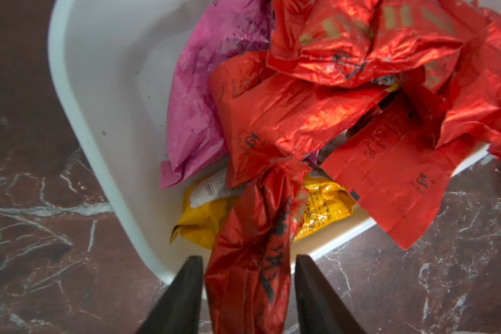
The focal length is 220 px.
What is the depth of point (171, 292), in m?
0.071
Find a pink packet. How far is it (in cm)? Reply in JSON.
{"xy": [203, 84], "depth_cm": 12.1}
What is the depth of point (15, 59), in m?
0.142
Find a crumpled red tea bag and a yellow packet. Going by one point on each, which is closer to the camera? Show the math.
Crumpled red tea bag: at (250, 226), depth ~ 8.9 cm
Yellow packet: at (323, 208), depth ~ 12.1 cm
Depths: 8.9 < 12.1
Closer: crumpled red tea bag
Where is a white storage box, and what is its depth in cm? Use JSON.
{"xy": [91, 53], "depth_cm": 10.4}
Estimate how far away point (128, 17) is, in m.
0.113
